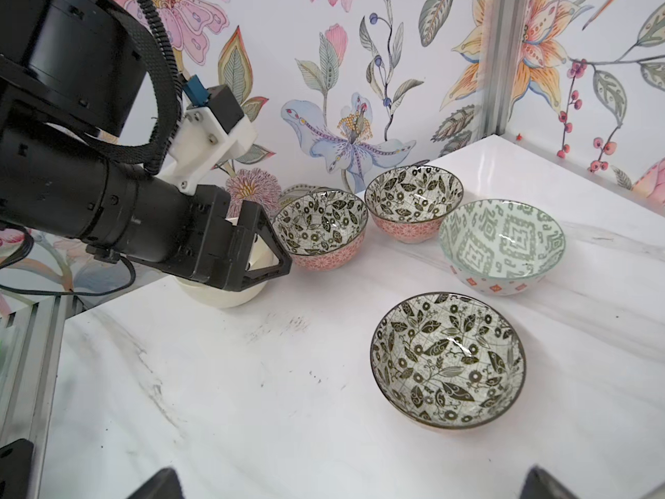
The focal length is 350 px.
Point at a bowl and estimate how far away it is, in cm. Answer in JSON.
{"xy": [448, 360], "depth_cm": 31.9}
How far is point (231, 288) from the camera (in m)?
0.256
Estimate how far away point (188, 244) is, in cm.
24.9
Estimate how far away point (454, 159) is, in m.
0.567
